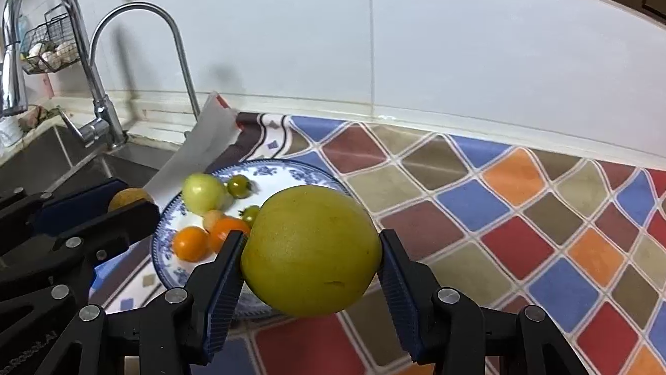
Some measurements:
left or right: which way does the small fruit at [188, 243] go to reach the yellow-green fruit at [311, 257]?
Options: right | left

right

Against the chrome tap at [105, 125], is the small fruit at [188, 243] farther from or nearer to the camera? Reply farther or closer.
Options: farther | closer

closer

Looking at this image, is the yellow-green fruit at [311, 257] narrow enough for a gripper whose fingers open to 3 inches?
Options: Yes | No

Yes

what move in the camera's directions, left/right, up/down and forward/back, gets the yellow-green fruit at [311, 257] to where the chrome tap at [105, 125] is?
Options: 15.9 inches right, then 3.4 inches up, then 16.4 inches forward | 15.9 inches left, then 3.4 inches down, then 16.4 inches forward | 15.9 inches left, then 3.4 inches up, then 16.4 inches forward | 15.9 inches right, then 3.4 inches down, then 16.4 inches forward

15.9 inches left, then 3.4 inches up, then 16.4 inches forward

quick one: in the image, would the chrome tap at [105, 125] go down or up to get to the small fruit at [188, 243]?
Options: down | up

down

